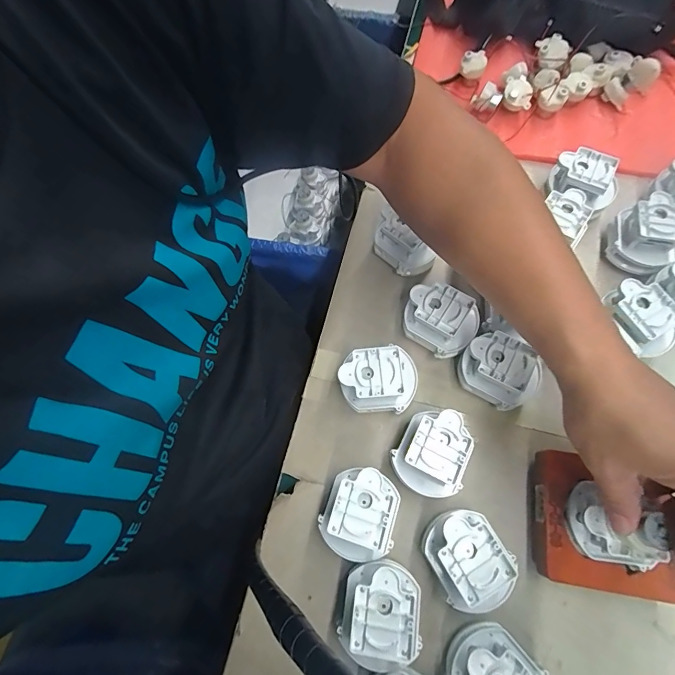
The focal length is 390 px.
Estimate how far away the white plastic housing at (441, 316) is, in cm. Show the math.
Edges: (402, 320), (480, 320)
True span: about 7.6 cm
Span in pixels = 480 - 402 = 78 px
Depth = focal length * true span / span in pixels = 390 * 7.6 / 78 = 38.0 cm
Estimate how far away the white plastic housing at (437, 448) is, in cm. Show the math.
Edges: (433, 411), (433, 498)
True span: about 7.6 cm
Span in pixels = 498 - 411 = 87 px
Depth = focal length * true span / span in pixels = 390 * 7.6 / 87 = 34.1 cm
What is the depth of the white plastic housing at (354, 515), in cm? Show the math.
Edges: (359, 467), (359, 563)
True span: about 8.0 cm
Span in pixels = 563 - 467 = 96 px
Depth = focal length * true span / span in pixels = 390 * 8.0 / 96 = 32.5 cm
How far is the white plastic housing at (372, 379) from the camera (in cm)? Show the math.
Edges: (337, 378), (418, 378)
True span: about 7.6 cm
Span in pixels = 418 - 337 = 81 px
Depth = focal length * true span / span in pixels = 390 * 7.6 / 81 = 36.6 cm
